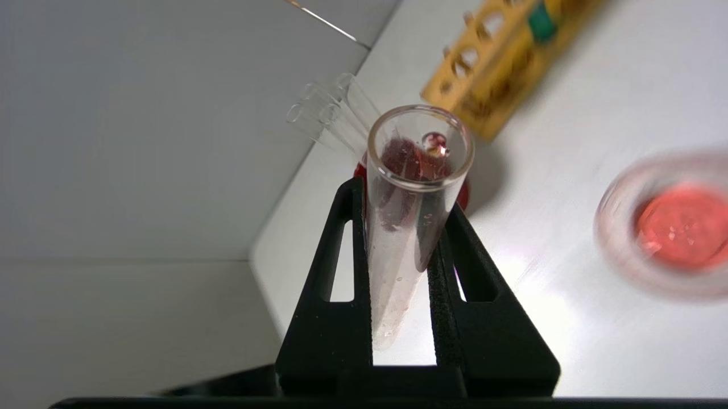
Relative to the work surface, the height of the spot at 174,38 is 21.8 centimetres.
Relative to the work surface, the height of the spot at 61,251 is 25.4 centimetres.
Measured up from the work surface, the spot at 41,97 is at 30.2 centimetres.
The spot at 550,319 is 0.0 centimetres above the work surface.
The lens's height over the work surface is 33.4 centimetres.
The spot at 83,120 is 26.8 centimetres above the work surface.
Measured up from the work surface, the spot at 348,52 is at 2.9 centimetres.
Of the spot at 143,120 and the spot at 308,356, the spot at 143,120 is lower.
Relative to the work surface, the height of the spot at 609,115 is 0.0 centimetres.
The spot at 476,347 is 26.5 centimetres above the work surface.
